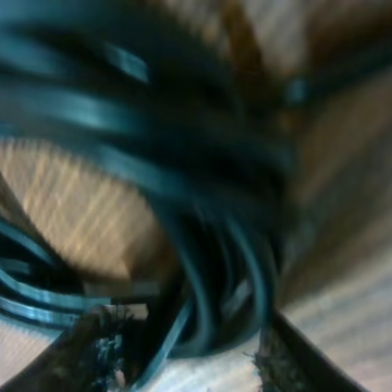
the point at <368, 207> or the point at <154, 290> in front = point at <368, 207>
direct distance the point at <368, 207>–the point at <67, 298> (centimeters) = 8.4
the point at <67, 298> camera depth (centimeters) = 10.3
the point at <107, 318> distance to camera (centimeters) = 8.6
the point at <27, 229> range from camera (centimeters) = 11.2
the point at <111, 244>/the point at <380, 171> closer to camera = point at <380, 171>
